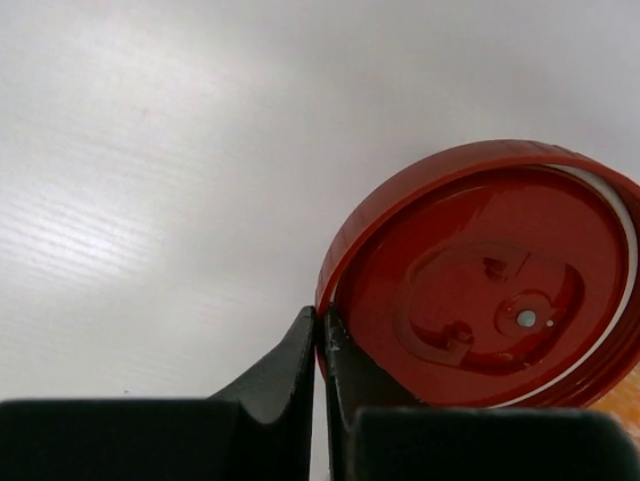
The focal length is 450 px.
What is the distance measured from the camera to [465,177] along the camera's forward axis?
12.9cm

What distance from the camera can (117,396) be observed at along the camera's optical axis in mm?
229

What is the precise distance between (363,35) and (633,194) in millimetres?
128

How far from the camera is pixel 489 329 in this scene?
0.152 meters

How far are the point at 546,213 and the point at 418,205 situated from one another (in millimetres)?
40

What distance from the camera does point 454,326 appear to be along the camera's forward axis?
5.93 inches

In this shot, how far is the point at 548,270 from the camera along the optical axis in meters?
0.144

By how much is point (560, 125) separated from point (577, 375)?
125 mm

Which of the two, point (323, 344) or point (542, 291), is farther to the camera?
point (542, 291)

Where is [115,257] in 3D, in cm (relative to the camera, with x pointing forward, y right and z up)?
(21.0, -9.6, -0.8)

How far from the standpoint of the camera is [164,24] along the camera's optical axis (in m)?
0.188

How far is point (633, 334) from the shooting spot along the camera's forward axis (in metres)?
0.151

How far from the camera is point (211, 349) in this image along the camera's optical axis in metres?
0.229

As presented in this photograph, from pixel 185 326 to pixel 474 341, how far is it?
141mm

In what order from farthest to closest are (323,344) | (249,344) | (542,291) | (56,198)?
(249,344)
(56,198)
(542,291)
(323,344)

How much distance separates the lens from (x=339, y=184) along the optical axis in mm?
215

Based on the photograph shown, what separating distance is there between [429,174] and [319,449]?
0.078 metres

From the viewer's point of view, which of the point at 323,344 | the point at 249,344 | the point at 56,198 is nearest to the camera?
the point at 323,344

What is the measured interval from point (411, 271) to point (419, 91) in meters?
0.106

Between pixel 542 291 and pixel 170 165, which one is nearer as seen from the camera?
pixel 542 291

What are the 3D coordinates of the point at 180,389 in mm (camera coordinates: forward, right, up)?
(233, -73, -78)

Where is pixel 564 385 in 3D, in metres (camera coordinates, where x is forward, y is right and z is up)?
(0.165, 0.093, -0.055)

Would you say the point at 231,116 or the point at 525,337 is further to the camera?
the point at 231,116
